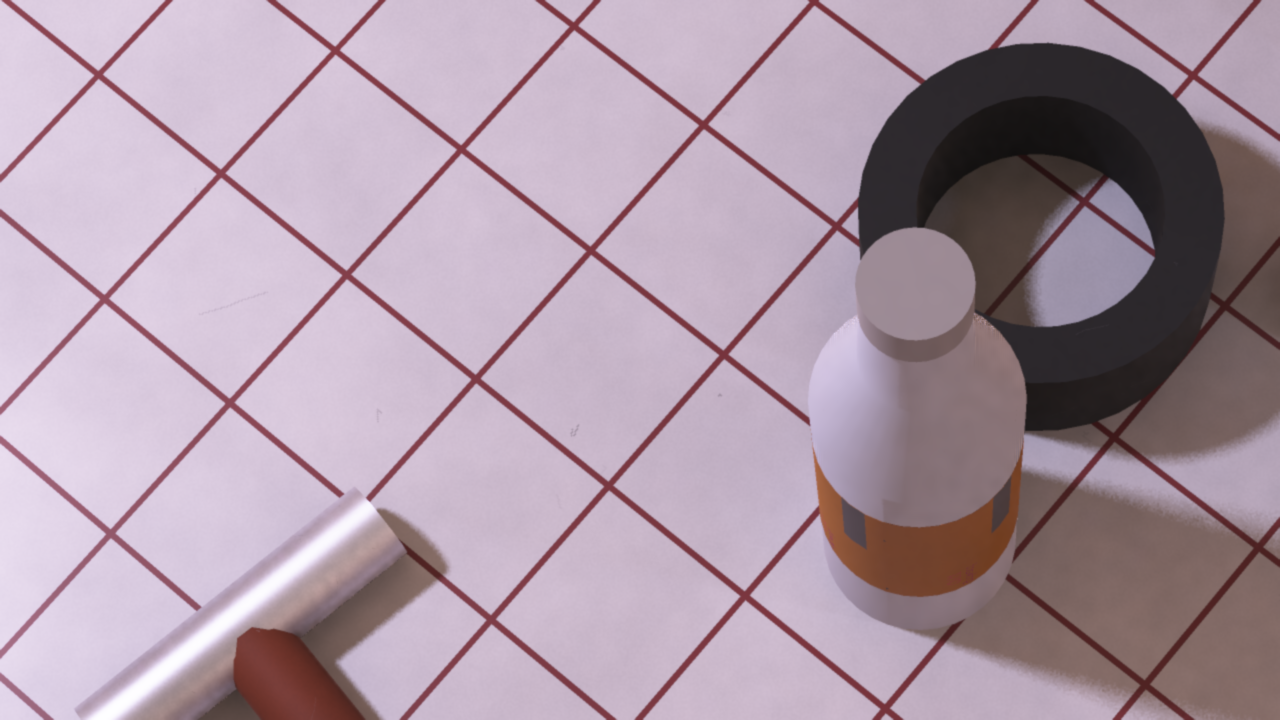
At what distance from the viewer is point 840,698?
3.528 feet

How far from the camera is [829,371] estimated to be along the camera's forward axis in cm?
94.6

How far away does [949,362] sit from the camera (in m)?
0.892

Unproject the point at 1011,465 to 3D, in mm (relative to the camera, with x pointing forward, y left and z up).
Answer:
(965, -103, -29)

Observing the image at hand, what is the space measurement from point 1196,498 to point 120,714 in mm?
339

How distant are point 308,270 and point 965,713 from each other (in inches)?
10.13

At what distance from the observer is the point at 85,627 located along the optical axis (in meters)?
1.102

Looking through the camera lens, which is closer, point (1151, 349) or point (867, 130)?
point (1151, 349)

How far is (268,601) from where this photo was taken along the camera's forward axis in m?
1.073

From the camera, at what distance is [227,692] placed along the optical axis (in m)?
1.077

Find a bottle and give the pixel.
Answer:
(917, 438)

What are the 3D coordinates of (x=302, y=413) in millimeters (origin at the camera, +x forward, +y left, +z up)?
(1120, 108, -17)

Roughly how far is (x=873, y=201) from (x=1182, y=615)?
159 mm

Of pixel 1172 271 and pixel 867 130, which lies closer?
pixel 1172 271

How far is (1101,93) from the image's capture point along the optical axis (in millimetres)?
1081

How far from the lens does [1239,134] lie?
1.125m

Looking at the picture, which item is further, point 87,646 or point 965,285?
point 87,646

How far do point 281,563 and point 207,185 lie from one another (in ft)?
0.469
